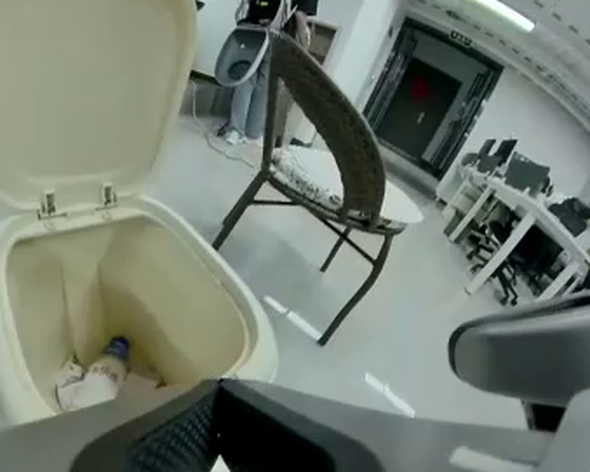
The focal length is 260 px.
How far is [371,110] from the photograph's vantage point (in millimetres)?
4749

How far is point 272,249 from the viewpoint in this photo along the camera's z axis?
106.5cm

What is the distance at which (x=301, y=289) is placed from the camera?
37.33 inches

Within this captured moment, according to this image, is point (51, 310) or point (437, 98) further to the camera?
point (437, 98)

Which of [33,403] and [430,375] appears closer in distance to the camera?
[33,403]

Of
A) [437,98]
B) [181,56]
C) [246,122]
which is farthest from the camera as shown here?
[437,98]

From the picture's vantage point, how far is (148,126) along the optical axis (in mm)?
232

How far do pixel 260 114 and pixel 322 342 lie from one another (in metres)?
1.843

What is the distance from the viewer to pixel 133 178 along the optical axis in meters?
0.255

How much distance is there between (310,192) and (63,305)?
0.509 metres

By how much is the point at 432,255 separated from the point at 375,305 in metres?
1.187

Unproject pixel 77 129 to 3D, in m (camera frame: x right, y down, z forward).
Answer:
(-0.189, -0.103, 0.177)

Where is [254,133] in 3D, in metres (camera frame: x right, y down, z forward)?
(-0.310, -0.873, 2.150)

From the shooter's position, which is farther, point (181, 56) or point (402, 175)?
point (402, 175)

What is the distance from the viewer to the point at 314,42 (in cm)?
239.1

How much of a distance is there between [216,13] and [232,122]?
190.7cm

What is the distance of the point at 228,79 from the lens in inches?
61.96

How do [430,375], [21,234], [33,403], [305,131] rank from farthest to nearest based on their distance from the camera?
1. [305,131]
2. [430,375]
3. [21,234]
4. [33,403]

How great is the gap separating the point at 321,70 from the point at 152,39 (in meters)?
0.302

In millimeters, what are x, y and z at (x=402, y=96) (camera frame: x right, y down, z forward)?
(2019, -2472, 4558)

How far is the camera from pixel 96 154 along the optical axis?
0.678ft

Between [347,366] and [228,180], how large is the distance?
1.123 metres

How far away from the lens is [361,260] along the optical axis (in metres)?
1.353
